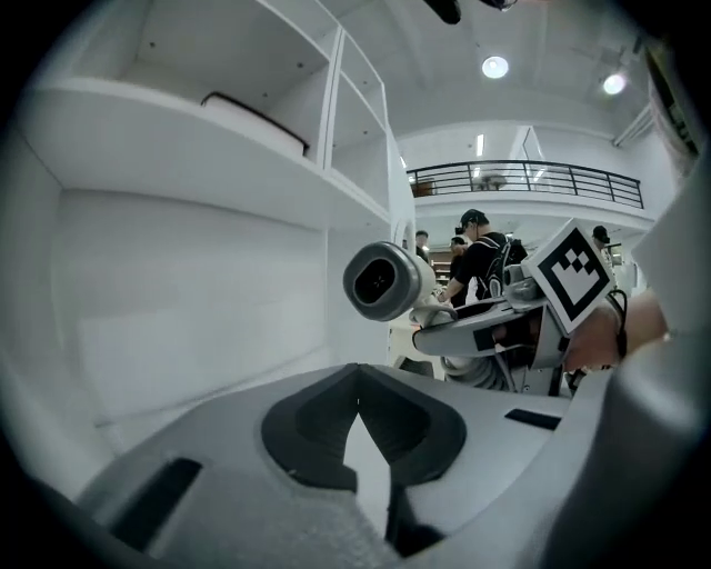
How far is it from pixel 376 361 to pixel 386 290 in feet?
1.503

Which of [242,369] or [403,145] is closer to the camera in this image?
[242,369]

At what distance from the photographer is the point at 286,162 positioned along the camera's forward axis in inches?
7.23

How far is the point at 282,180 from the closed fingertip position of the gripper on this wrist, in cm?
27.5

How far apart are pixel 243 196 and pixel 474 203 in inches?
151.39

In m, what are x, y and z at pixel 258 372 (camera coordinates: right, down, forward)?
(-0.264, 0.242, 0.386)

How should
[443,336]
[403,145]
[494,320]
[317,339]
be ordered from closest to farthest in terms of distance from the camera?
[494,320], [443,336], [317,339], [403,145]

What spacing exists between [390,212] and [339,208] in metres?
0.175

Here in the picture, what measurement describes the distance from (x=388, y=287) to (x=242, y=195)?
1.054 feet

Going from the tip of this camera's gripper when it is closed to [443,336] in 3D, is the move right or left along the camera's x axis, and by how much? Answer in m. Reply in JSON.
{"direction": "right", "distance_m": 0.073}

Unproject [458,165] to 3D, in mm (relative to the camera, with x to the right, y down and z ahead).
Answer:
(2243, -2599, 2889)

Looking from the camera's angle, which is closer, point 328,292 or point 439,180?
point 328,292

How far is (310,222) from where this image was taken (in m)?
0.472

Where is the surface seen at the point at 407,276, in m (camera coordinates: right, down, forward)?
(0.036, -0.005, 0.115)

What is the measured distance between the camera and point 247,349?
369 mm

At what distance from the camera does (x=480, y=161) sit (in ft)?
8.787

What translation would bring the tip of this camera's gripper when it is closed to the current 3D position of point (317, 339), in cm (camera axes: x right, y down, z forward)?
(-14.7, 14.8, 46.8)

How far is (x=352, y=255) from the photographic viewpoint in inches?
21.24

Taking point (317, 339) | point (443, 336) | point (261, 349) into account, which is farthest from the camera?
point (317, 339)

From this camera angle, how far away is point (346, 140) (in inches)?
18.68

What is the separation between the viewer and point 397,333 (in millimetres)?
1068

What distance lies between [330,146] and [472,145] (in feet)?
17.742

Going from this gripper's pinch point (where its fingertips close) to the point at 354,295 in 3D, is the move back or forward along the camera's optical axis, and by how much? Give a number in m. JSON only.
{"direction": "forward", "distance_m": 0.027}

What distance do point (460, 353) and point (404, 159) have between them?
5.450 metres

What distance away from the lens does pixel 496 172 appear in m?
2.686

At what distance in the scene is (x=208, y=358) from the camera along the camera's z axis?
0.286 metres
